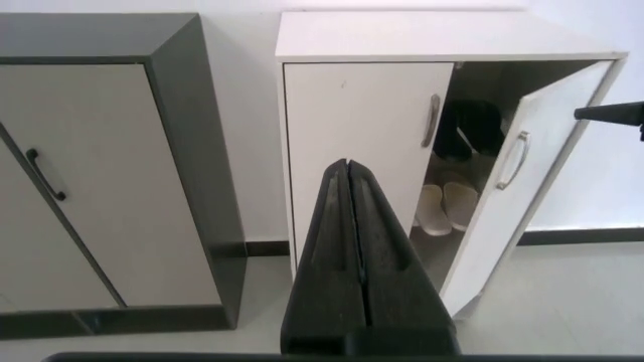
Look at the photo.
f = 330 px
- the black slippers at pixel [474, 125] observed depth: 705 millimeters
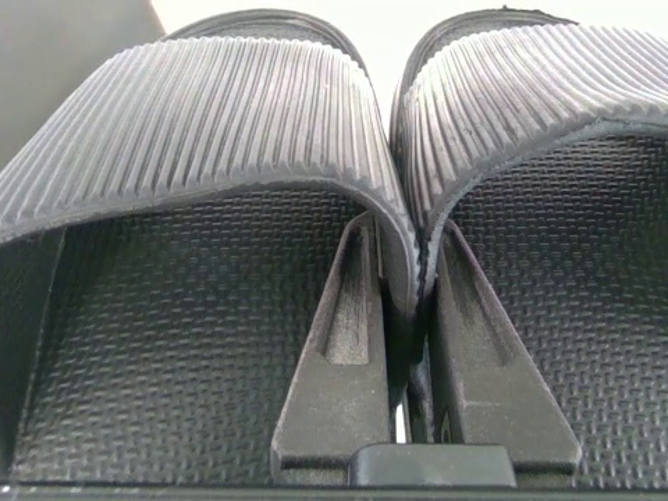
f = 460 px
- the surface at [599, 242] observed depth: 123 millimeters
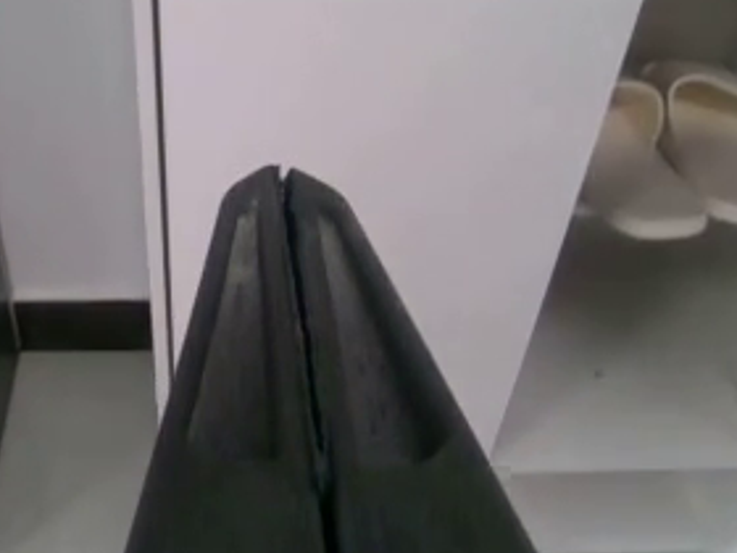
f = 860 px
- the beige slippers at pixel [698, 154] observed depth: 673 millimeters
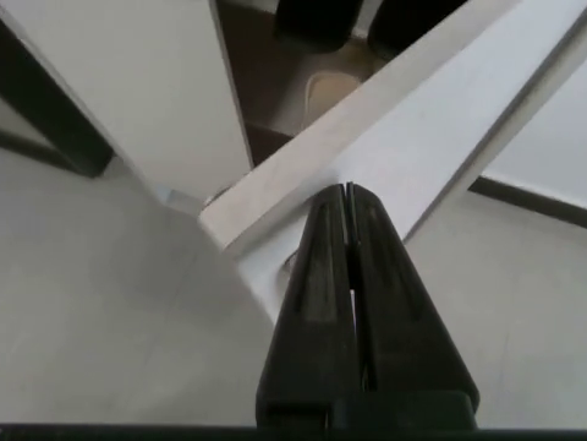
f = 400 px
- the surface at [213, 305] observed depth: 901 millimeters
